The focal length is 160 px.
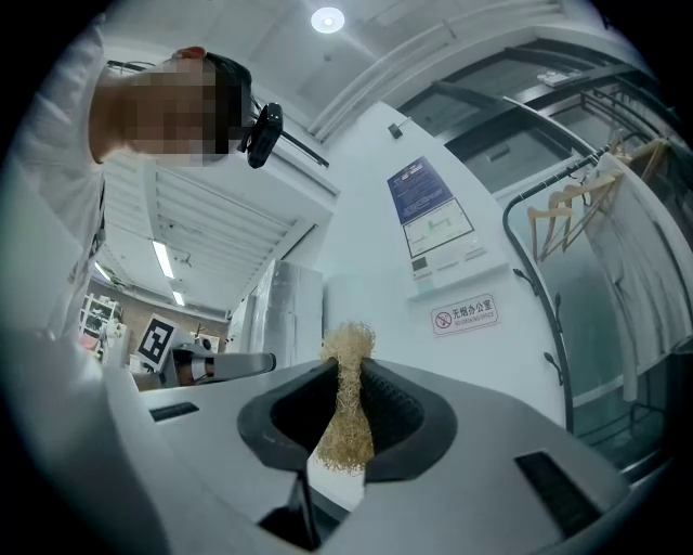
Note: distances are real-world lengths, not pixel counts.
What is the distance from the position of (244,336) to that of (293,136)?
307.6 centimetres

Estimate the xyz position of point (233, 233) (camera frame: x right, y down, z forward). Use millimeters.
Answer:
(-1597, -613, 1938)

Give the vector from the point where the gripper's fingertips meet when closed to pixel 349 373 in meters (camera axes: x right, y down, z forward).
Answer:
(0.007, 0.009, -0.008)

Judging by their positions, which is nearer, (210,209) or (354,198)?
(354,198)

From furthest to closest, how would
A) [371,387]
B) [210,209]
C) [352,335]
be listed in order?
[210,209] > [352,335] > [371,387]

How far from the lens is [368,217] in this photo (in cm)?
111.0

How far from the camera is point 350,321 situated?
36.88 inches

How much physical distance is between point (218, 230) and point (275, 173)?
4.478 ft

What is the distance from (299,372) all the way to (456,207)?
0.840m

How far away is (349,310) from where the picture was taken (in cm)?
97.3

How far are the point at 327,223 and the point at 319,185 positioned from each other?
41.4 centimetres

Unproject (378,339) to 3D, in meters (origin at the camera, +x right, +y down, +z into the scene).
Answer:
(0.144, 0.305, 0.771)

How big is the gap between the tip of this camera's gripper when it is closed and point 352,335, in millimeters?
16

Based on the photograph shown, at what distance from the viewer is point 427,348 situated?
595 millimetres

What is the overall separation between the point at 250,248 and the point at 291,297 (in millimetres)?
1841

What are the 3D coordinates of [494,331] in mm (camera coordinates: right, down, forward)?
(501, 184, 441)

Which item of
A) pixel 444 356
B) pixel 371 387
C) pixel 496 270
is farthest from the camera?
pixel 444 356

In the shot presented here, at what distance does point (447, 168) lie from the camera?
71.4 cm

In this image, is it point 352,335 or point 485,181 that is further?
point 485,181

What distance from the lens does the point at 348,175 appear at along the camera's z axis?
1.588 meters

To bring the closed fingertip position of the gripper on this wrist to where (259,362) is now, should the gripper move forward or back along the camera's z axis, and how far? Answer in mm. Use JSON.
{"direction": "forward", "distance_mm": 70}

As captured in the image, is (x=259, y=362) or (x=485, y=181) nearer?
(x=259, y=362)

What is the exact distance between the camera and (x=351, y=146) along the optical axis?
1.865m

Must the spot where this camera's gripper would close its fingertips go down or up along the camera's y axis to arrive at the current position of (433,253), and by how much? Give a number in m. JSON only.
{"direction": "up", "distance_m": 0.161}

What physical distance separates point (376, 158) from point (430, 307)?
1.373m

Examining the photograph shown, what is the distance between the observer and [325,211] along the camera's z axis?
59.39 inches

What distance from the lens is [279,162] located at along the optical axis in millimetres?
1247
